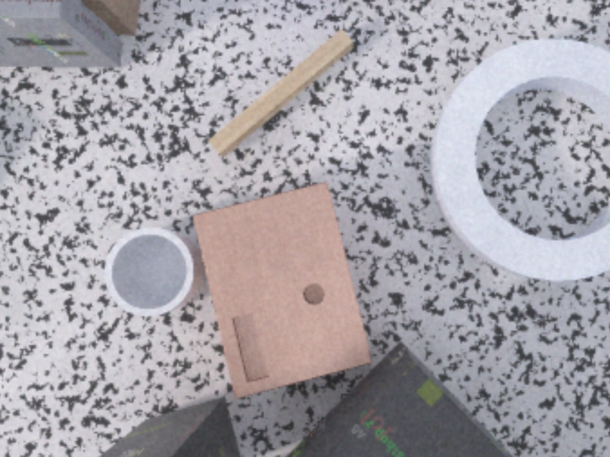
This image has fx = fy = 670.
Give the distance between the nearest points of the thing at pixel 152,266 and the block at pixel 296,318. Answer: 0.7 centimetres
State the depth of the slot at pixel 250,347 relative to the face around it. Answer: 0.4 centimetres
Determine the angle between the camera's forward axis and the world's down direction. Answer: 4°
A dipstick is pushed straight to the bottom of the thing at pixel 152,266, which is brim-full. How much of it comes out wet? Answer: 2.2 centimetres
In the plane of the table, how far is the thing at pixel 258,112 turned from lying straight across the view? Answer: 41°
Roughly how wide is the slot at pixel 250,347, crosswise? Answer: 0.9 centimetres
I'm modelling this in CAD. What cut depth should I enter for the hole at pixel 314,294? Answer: 1.1 centimetres
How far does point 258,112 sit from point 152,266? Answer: 8.9 centimetres
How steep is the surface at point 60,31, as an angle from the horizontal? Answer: 90°
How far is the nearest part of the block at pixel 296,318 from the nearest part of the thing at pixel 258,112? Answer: 2.8 centimetres
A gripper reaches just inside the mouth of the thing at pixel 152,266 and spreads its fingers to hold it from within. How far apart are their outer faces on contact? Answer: 3.3 centimetres
